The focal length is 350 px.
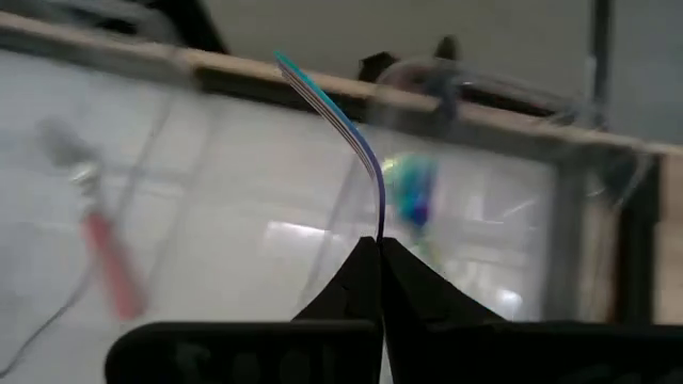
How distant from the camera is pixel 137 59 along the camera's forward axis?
0.365m

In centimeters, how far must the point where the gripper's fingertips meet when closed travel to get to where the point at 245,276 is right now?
22.4

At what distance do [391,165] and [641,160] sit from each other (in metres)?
0.212

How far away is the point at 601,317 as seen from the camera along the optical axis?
0.914ft

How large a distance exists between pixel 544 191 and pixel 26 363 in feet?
1.561

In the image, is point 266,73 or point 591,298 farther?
point 266,73

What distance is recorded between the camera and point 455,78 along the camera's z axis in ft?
0.988

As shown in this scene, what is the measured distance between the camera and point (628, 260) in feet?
0.926

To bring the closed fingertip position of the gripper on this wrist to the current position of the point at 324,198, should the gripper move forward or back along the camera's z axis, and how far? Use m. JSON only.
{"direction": "forward", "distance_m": 0.211}

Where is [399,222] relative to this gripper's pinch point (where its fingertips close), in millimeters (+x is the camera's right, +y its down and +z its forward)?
(37, 6, 200)

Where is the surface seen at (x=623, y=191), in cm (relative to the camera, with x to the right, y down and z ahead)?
(23.4, -0.2, 28.8)

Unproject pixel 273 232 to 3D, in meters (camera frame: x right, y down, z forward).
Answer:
(-0.065, 0.034, 0.313)

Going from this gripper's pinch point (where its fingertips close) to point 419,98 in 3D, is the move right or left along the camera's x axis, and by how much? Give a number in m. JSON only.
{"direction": "right", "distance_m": 0.057}

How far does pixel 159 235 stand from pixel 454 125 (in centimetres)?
29.0

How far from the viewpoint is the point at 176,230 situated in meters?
0.316

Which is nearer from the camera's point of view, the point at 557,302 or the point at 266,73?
the point at 557,302

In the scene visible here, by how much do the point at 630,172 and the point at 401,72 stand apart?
0.213 m

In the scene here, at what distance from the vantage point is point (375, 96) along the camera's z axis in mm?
320

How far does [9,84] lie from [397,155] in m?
0.422

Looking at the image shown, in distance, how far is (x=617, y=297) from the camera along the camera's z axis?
28.1 cm

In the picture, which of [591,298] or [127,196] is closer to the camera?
[591,298]

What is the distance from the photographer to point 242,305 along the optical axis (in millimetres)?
297

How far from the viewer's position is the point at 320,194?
321 millimetres

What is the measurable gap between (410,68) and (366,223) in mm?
150

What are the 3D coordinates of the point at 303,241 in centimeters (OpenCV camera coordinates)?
(-3.8, 4.2, 31.0)
